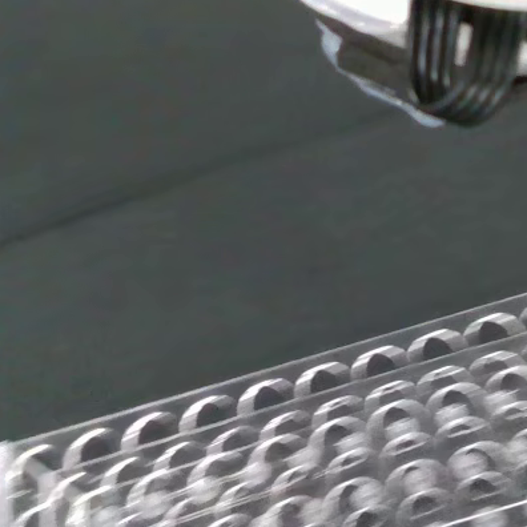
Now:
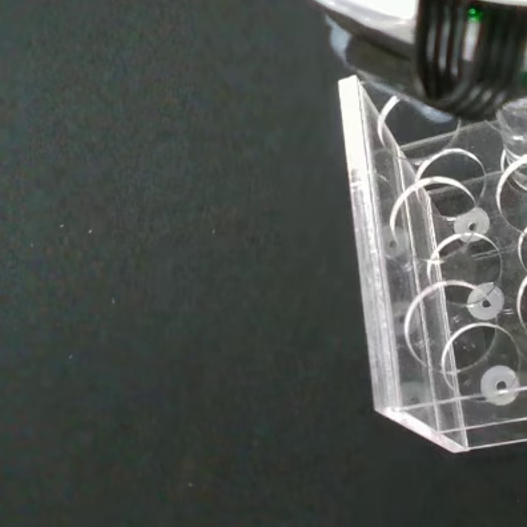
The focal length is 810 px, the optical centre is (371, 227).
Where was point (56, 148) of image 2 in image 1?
out of view
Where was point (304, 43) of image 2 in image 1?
[15, 387]
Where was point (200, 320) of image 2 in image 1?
out of view
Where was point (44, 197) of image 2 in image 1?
out of view
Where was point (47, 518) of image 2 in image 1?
out of view
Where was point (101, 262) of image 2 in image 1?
out of view
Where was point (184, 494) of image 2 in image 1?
out of view
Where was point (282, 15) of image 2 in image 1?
[3, 366]
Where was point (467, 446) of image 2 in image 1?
out of view
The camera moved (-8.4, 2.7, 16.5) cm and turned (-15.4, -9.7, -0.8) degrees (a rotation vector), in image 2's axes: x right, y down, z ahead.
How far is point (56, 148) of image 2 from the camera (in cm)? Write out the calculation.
In image 1: out of view, so can't triangulate
Depth ~ 30.0 cm
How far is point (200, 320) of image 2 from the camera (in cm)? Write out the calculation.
In image 1: out of view, so can't triangulate
Depth ~ 26.0 cm
